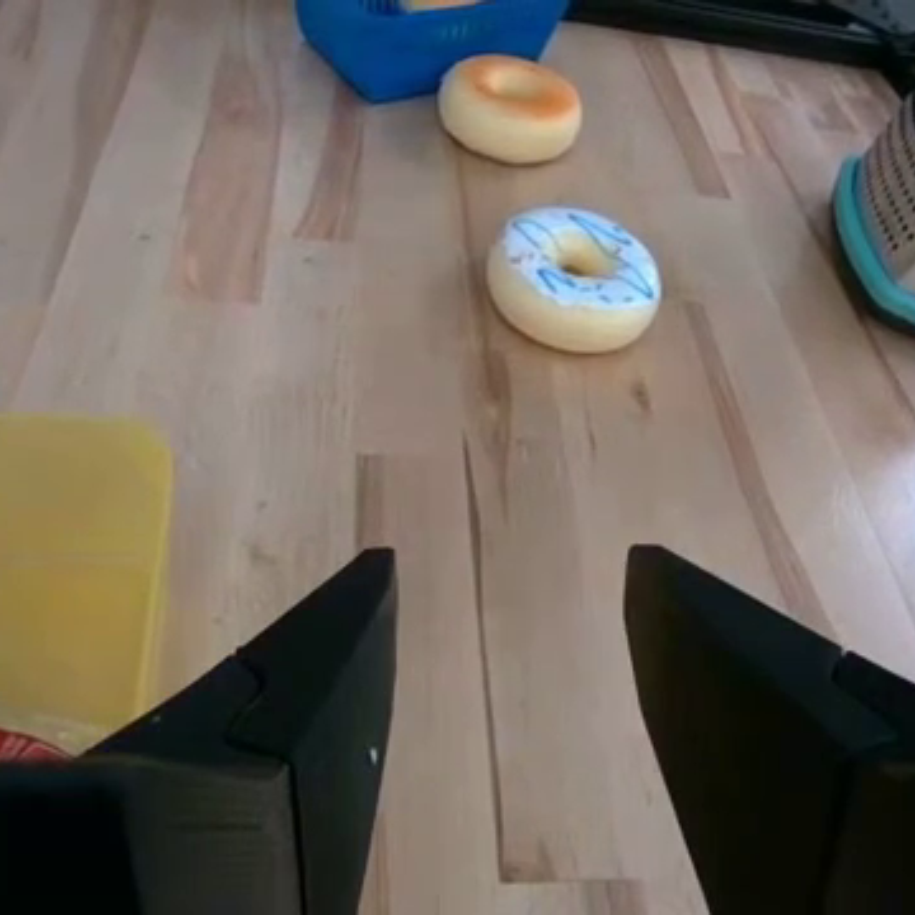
To move the small blue basket at pixel [390, 49] onto the spot where the orange-glazed donut at pixel [509, 105] is, which way and how far in camera left/right, up/down and forward/back? (Unit: millimetres) Positive means right and down and forward.
+67, +35, -7
I need to know whether the orange-glazed donut is narrow enough for fingers that open to 160 millimetres. Is it? Return a boolean.
true
